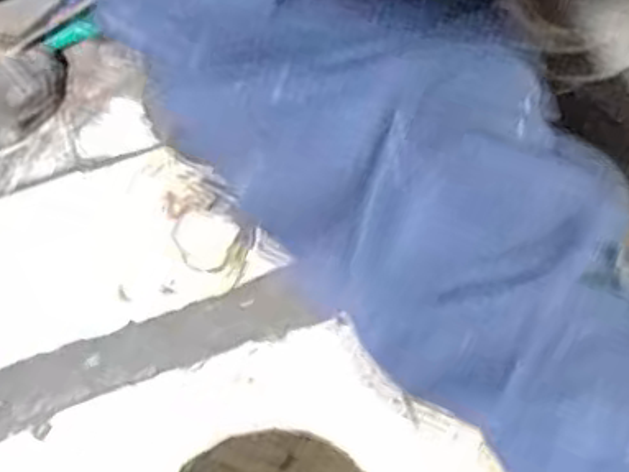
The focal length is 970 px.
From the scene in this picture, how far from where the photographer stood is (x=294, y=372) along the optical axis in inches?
51.38

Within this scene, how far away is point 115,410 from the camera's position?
1.30m

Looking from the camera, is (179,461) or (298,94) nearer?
(298,94)

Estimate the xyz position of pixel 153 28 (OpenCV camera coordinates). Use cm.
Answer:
(-5.3, -6.8, 31.7)

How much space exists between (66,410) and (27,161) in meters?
0.36

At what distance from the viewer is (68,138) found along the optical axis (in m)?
1.39

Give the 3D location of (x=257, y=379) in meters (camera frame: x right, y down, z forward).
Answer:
(-0.078, 0.193, 1.294)

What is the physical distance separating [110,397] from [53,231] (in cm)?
25.1

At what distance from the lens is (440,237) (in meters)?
0.31

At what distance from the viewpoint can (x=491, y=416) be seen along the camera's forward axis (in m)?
0.31

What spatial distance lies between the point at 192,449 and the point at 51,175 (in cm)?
44.5

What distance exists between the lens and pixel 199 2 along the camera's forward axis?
1.016ft

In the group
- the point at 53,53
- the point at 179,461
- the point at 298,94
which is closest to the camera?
the point at 298,94

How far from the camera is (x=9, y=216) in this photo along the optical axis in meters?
1.36

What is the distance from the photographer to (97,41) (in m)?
1.39

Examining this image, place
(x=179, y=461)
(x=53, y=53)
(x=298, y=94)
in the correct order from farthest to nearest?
(x=53, y=53)
(x=179, y=461)
(x=298, y=94)

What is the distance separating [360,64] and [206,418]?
3.359 feet

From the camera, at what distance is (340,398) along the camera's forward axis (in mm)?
1302

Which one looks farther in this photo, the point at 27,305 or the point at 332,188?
the point at 27,305

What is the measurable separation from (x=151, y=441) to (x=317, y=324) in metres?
0.27

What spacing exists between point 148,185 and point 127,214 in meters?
0.06

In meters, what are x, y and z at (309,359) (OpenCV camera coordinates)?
(-0.008, 0.168, 1.311)
